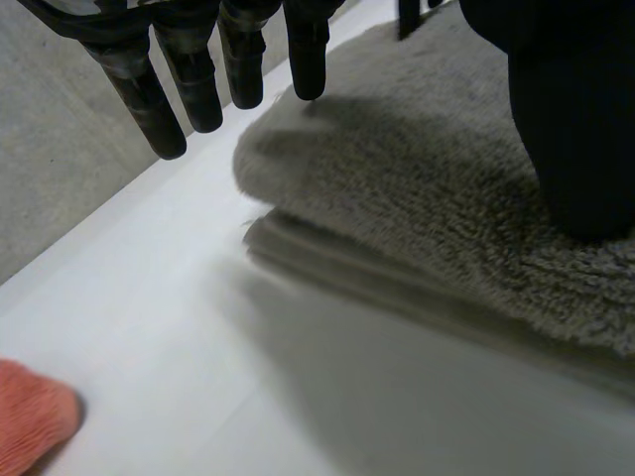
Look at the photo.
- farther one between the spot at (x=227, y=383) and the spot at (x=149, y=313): The spot at (x=149, y=313).
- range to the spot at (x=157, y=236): 34 cm.
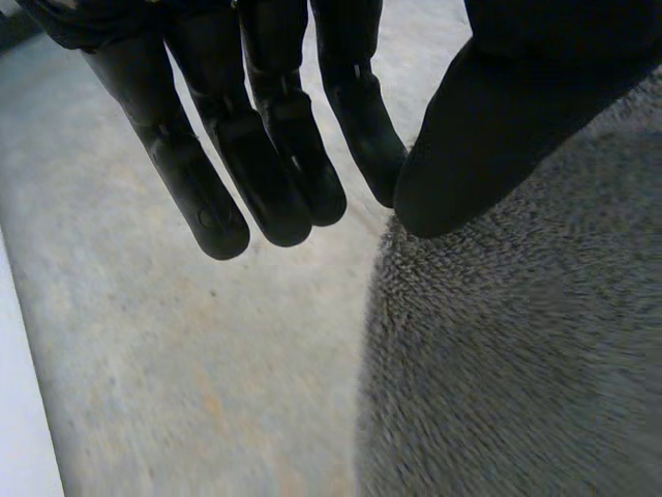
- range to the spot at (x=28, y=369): 65 cm.
